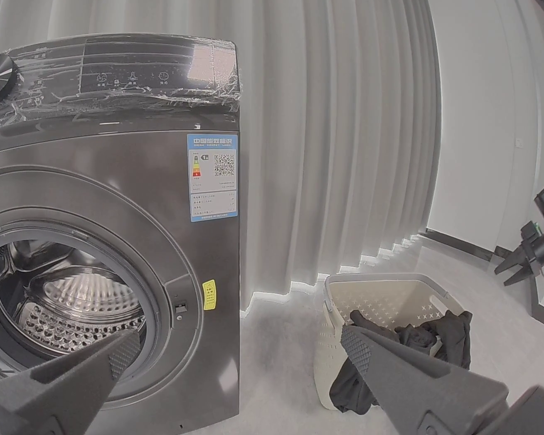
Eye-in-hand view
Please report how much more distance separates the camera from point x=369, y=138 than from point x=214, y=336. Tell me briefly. That's about 787 mm.
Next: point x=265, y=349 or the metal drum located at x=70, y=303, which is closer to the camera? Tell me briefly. The metal drum located at x=70, y=303, it seems.
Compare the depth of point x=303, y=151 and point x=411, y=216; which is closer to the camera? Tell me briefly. point x=303, y=151
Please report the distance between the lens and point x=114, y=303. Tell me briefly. 443 mm from the camera.
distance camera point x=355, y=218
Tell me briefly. Roughly 1253 mm.
